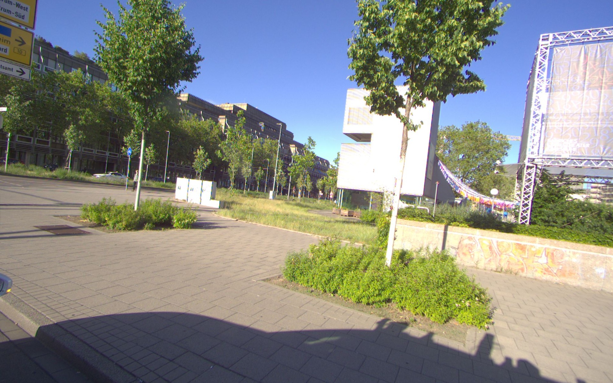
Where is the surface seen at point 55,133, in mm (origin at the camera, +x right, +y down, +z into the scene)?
(-43225, -11013, 54028)

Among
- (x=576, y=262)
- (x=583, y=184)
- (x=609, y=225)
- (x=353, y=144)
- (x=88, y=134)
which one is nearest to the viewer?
(x=576, y=262)

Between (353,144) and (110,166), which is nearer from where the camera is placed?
(353,144)

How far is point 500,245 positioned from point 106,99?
199 feet

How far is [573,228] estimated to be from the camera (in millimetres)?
12444

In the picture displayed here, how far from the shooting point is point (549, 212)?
513 inches

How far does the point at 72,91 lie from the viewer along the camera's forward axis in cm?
5265

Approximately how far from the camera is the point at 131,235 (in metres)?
7.06

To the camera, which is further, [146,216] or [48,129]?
[48,129]

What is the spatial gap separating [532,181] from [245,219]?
42.1 feet

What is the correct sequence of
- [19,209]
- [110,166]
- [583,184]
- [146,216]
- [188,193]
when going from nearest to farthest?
[146,216], [19,209], [583,184], [188,193], [110,166]

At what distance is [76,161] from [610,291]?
247ft

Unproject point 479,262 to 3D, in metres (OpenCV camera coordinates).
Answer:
(4.31, 1.50, 7.92)

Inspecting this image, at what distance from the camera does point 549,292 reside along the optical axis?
620 centimetres

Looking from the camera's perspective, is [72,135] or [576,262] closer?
[576,262]

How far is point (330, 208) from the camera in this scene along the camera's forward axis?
1498 inches

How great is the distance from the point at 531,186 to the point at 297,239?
10597 millimetres

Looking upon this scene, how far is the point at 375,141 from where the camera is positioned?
34018mm

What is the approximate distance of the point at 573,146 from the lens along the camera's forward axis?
484 inches

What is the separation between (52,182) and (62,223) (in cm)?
2111

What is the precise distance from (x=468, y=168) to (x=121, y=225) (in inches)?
2699

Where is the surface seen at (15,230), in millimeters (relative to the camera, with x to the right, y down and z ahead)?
(-5966, 600, 6420)

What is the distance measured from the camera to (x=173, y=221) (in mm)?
8606
